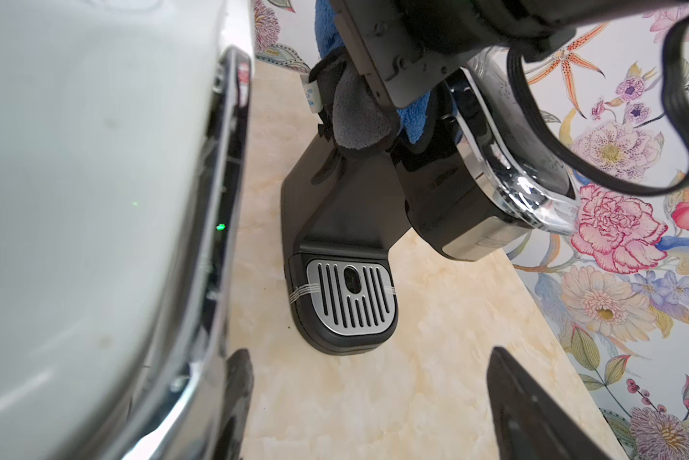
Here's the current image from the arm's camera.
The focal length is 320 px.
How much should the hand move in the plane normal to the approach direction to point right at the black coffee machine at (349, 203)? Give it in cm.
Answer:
Left by 2.0 cm and down by 5.2 cm.
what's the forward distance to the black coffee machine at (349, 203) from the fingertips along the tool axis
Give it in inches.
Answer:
7.1 in.
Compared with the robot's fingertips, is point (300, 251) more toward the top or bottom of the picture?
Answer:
Top.
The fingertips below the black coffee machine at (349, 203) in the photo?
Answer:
Yes.
